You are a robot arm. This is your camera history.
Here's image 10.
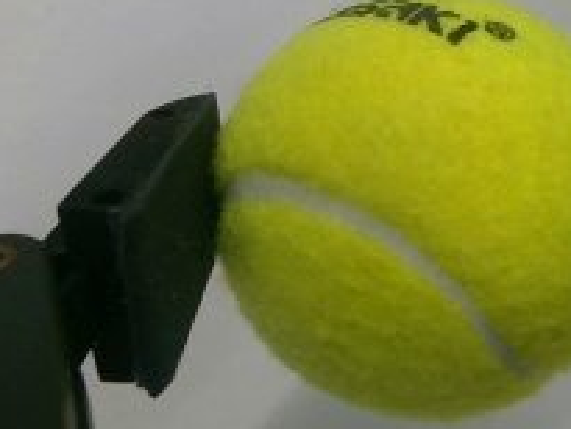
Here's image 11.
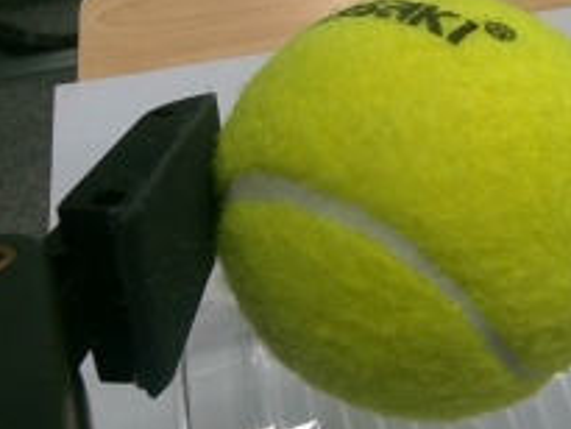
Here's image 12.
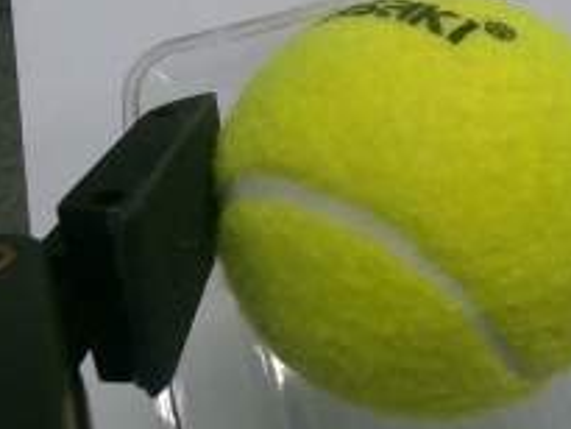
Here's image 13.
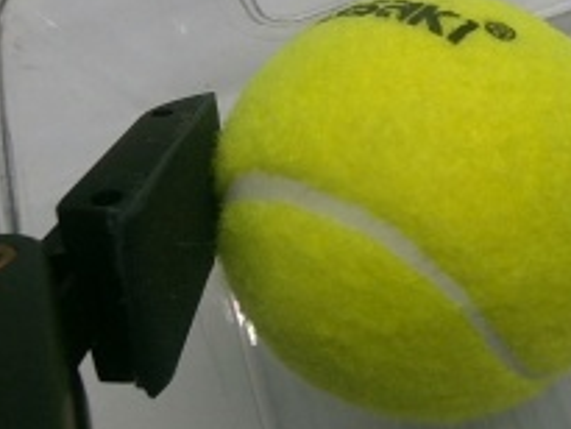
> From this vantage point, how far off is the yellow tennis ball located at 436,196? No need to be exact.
3 inches, roughly.
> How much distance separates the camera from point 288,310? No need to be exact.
It's 3 inches away.
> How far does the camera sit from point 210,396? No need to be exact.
Its depth is about 6 inches.
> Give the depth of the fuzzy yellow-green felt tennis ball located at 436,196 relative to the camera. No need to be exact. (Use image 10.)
It's roughly 3 inches from the lens.
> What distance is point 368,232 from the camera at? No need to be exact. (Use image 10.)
Its depth is about 3 inches.
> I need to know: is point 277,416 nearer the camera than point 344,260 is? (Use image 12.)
No
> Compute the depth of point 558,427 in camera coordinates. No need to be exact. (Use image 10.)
That's 7 inches.
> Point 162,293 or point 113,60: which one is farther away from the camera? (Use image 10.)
Point 113,60 lies farther out.
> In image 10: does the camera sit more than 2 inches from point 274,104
Yes
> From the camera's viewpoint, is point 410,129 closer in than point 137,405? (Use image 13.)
Yes
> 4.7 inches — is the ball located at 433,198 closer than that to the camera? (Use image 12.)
Yes
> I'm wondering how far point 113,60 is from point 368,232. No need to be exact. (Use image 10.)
Best guess: 8 inches.
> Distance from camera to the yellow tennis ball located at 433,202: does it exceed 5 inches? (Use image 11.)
No
